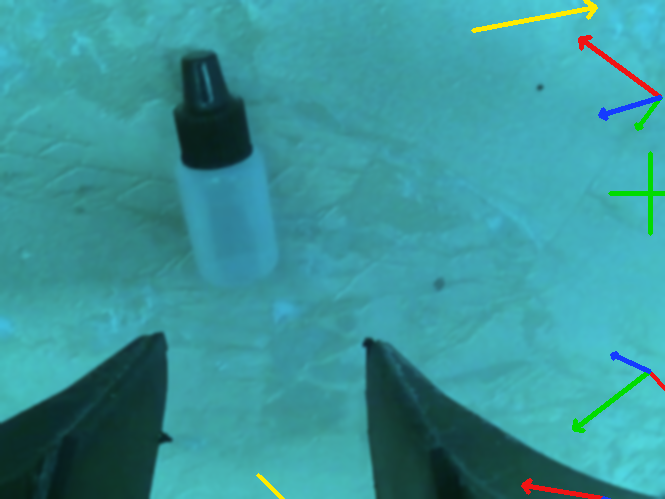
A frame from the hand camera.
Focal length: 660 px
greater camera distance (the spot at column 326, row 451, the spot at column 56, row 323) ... the spot at column 326, row 451
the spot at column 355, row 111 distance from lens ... 167 mm
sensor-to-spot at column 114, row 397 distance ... 106 mm
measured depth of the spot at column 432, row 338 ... 215 mm
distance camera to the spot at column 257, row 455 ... 214 mm
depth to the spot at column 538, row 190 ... 199 mm
